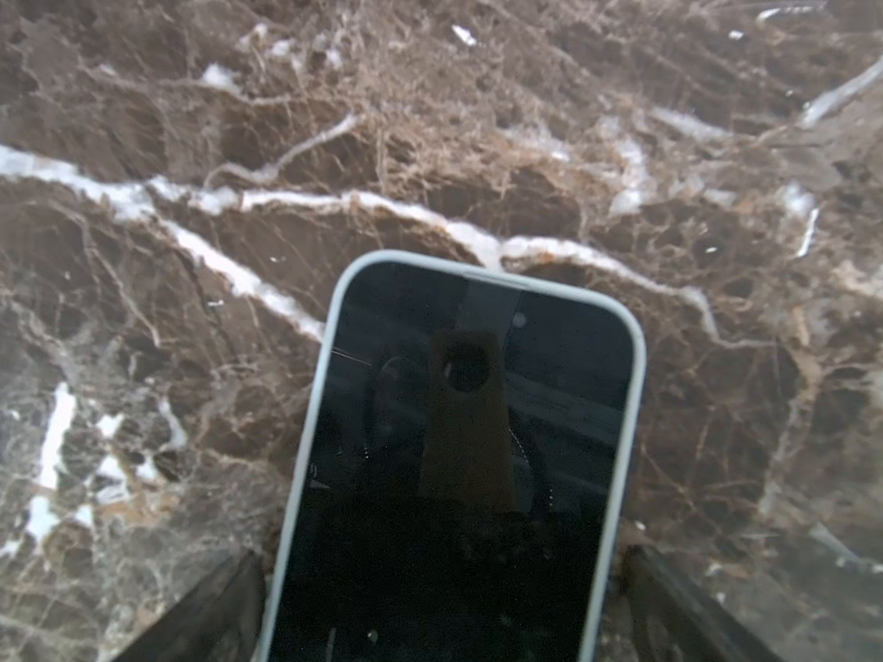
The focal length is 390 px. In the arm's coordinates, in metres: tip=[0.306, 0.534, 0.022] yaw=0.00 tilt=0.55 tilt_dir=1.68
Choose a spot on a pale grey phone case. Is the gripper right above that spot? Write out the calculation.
Pale grey phone case: pixel (637, 363)
Spot straight below the gripper: (445, 569)
Offset right in the image ≈ 0.044 m
Offset up in the image ≈ 0.046 m
Image right, in the arm's axes = (cos(yaw), sin(yaw)) = (cos(0.00), sin(0.00)) = (1.000, 0.000)
Image up, in the arm's axes = (-sin(yaw), cos(yaw)) = (0.000, 1.000)
Move = offset right × image right + offset up × image up = 0.044 × (1.000, 0.000) + 0.046 × (0.000, 1.000) = (0.044, 0.046) m
New position = tip + move = (0.306, 0.534) + (0.044, 0.046) = (0.350, 0.580) m
Distance to move = √(0.044² + 0.046²) = 0.064 m
Lined up (within 0.02 m)? 0.064 ≥ 0.02, so no
